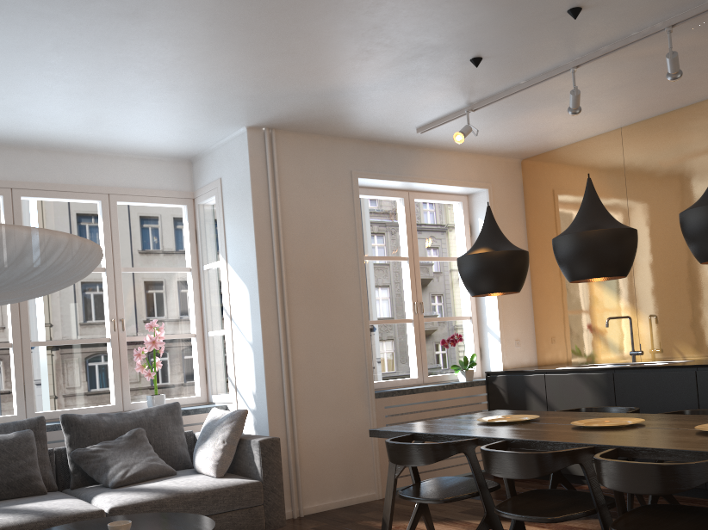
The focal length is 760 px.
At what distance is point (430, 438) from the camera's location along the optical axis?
4.00 metres

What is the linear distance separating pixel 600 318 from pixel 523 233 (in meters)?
1.11

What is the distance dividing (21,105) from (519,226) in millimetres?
4282

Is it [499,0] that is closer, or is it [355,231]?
[499,0]

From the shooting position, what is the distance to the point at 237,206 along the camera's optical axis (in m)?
5.61

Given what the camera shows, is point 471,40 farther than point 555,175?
No

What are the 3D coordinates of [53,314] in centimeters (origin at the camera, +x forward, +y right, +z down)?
(5253, -2087, 344)

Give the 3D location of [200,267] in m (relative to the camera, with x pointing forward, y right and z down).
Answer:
(6.12, -1.24, 0.02)

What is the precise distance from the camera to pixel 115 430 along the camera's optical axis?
193 inches

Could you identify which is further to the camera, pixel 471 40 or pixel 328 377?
pixel 328 377

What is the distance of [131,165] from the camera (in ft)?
19.5

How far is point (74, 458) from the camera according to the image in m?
4.61

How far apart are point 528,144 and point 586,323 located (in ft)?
5.28

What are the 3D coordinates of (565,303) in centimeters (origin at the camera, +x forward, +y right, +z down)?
(672, 186, 34)

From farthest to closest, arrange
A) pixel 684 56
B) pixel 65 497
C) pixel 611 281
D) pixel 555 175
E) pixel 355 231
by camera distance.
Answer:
pixel 555 175 → pixel 611 281 → pixel 355 231 → pixel 684 56 → pixel 65 497

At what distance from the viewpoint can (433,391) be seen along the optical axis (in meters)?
6.17

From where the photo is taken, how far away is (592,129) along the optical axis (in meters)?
6.30

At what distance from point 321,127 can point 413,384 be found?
2.24 m

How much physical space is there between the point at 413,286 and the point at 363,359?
98 cm

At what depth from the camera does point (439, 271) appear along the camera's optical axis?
205ft

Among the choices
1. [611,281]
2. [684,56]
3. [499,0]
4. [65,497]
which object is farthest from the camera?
[611,281]

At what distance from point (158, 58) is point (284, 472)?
2844 millimetres

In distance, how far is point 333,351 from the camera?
5.66 metres
